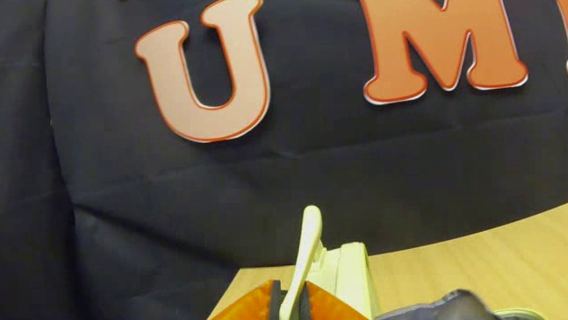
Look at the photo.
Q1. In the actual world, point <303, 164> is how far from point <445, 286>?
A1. 21.1 cm.

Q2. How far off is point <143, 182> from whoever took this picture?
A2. 33.0 cm.

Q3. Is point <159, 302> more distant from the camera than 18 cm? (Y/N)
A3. Y.

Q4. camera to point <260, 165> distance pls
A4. 30.0 cm.

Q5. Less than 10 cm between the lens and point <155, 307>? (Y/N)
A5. N.

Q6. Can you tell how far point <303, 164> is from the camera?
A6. 29.2 cm.

